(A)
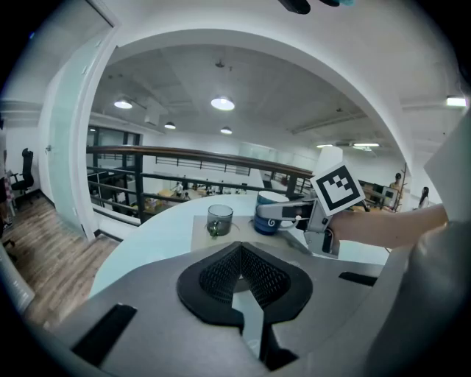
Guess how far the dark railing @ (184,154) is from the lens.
Approx. 2.5 ft.
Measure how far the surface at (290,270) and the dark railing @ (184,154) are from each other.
Approx. 2.8 ft.
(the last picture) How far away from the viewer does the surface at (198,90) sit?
Approx. 9.8 ft.
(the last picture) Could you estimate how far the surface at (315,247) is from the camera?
Approx. 0.5 ft.
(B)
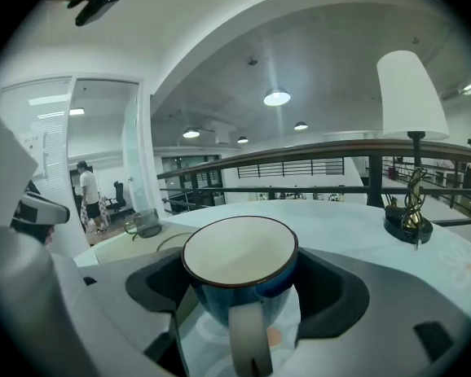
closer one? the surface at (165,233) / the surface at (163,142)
The surface at (165,233).
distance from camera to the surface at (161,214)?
Approx. 5.0 ft.
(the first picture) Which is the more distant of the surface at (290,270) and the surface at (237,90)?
The surface at (237,90).
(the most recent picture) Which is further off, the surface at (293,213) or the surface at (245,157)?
The surface at (245,157).
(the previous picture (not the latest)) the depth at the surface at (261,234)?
Approx. 0.8 ft.
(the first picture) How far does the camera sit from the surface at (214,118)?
Approx. 16.2 ft.
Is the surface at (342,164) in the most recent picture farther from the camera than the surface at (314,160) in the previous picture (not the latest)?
No.
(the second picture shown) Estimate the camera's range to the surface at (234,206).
Approx. 1.7 ft.
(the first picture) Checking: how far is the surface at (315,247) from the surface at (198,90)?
Approx. 15.4 ft.
